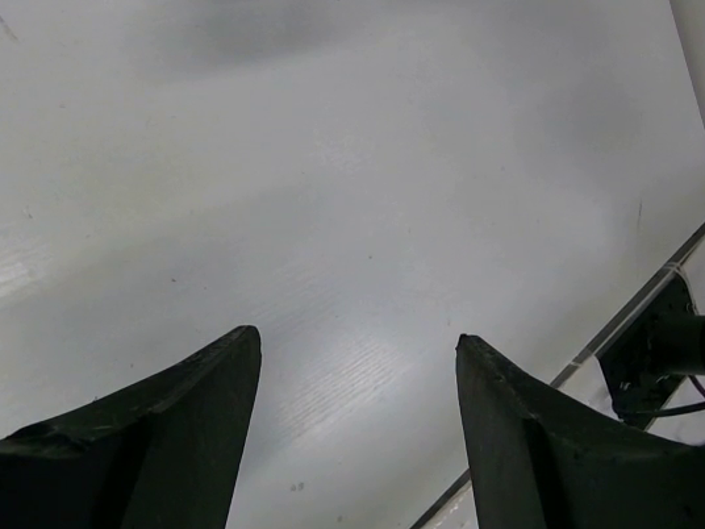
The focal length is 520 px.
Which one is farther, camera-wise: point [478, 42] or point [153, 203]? Point [478, 42].
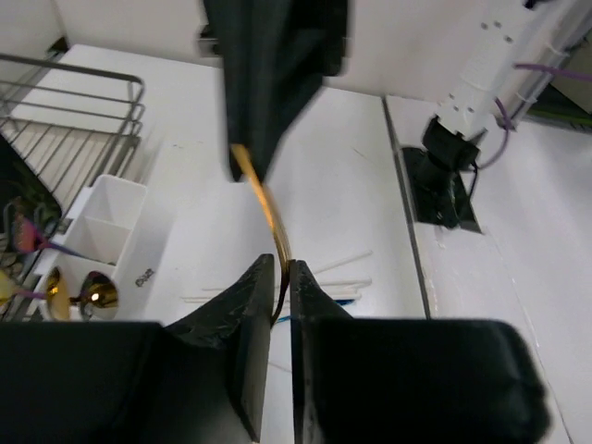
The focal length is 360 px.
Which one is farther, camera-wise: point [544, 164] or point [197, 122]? Point [544, 164].
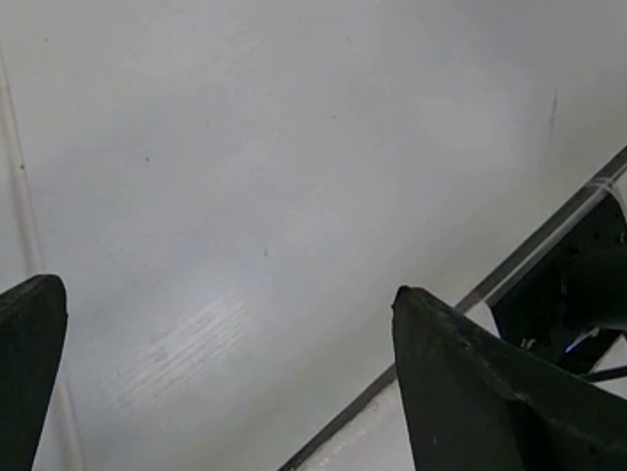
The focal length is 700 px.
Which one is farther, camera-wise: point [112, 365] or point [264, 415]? Point [264, 415].
